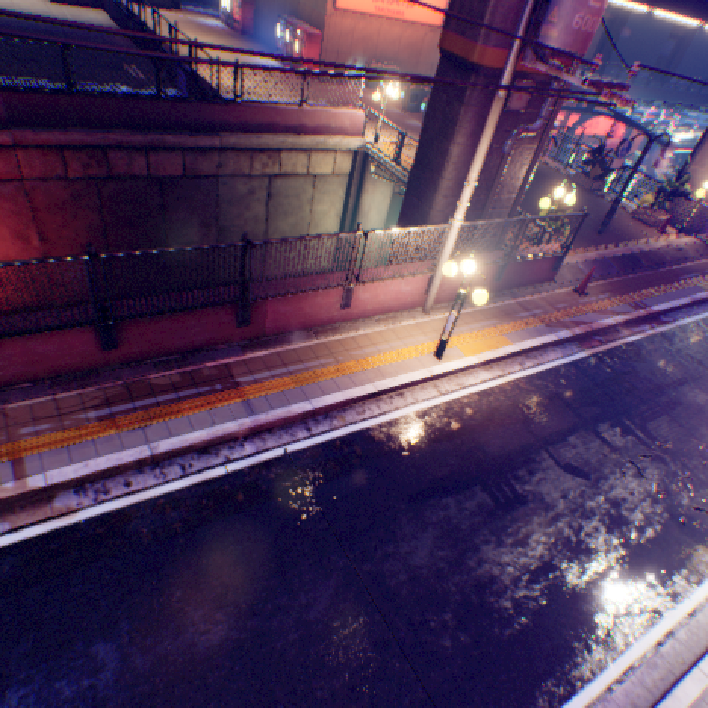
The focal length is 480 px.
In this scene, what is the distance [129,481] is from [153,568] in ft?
4.77

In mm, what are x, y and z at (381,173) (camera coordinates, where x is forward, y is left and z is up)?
(21067, -1214, 7492)

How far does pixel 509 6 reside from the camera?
9.86 metres

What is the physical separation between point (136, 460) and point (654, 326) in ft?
45.9

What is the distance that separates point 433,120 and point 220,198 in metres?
10.0

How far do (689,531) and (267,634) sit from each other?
7538 mm

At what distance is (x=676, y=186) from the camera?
18.9 m

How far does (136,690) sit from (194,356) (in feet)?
17.8

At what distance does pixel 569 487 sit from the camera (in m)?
8.59

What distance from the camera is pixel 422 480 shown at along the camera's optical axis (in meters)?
8.12

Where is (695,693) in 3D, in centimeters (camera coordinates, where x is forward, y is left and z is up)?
(592, -451, -450)

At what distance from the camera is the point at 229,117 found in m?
17.6

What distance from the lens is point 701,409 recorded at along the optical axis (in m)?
11.3

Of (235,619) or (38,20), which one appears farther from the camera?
(235,619)

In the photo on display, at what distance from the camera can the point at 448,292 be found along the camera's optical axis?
12.1 m

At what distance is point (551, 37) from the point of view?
7.52 meters

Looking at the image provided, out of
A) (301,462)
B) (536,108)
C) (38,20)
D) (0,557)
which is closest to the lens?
(38,20)

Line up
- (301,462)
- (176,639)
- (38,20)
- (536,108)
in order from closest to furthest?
(38,20), (176,639), (301,462), (536,108)

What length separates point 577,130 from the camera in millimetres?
45163

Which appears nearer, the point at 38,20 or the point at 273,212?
the point at 38,20

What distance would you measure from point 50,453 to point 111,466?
88 centimetres

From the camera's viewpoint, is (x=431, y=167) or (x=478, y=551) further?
(x=431, y=167)

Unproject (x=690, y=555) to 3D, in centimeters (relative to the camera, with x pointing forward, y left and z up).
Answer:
(789, -578, -348)
